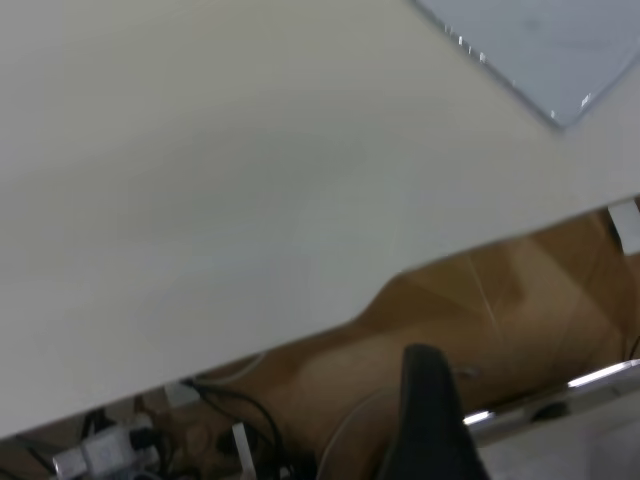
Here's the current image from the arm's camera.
Prompt: I need to know: is the point at (x=389, y=155) over 20 centimeters from the camera? Yes or no?
Response: Yes

Prompt: What's farther from the viewpoint: the point at (x=2, y=280) or the point at (x=341, y=431)?
Response: point at (x=341, y=431)

Prompt: Can you tell if the point at (x=566, y=211) is more than 67 centimeters away from the camera? Yes or no?
Response: No

Prompt: I need to know: is the point at (x=166, y=202) over 70 centimeters from the camera? Yes or no?
Response: No

Prompt: Estimate the camera's range to the point at (x=33, y=386). Report lengths in cm. Leave out the unit.
Response: 42.3

Prompt: If you measured straight from the point at (x=341, y=431) to the point at (x=33, y=386) with a ruler, what would you get (cm)? Leave out the unit.
Response: 82.9

Prompt: If I'm looking through this camera, how far away is the point at (x=311, y=50) (cm)? Leave out the unit.
Response: 48.8

